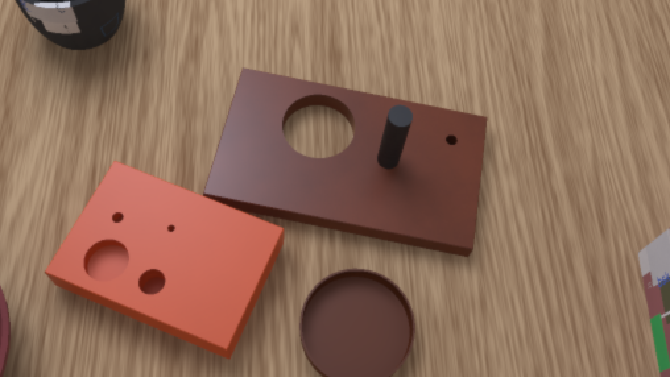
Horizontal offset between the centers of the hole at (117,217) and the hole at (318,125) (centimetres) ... 12.8
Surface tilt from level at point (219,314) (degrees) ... 0
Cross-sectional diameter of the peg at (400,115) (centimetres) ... 1.3
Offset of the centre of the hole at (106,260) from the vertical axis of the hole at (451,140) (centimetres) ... 21.0
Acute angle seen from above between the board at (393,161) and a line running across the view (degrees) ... 11
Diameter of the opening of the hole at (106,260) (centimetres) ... 2.3
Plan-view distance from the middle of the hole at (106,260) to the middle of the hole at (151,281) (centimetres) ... 2.7
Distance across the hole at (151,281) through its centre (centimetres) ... 1.4
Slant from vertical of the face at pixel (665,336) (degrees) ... 0
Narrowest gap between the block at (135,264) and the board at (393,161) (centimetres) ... 0.4
